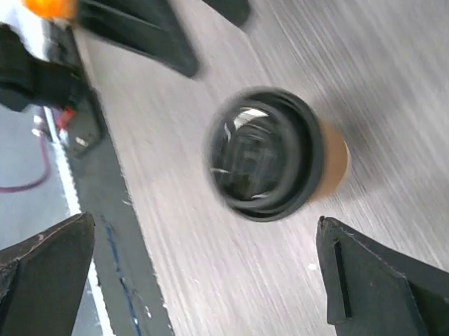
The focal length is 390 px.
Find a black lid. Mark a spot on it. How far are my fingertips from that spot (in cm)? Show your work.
Where the fingertips would meet: pixel (202, 224), depth: about 14.9 cm
Black lid: pixel (266, 141), depth: about 24.1 cm
Ahead = object depth - fingertip depth = 24.1 - 14.9 = 9.2 cm
Right of the fingertips: about 3.8 cm
Down from the fingertips: about -4.1 cm
Total distance = sqrt(ahead^2 + right^2 + down^2) = sqrt(9.2^2 + 3.8^2 + (-4.1)^2) = 10.8 cm
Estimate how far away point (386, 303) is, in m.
0.090
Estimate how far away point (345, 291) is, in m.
0.117
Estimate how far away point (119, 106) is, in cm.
49.7
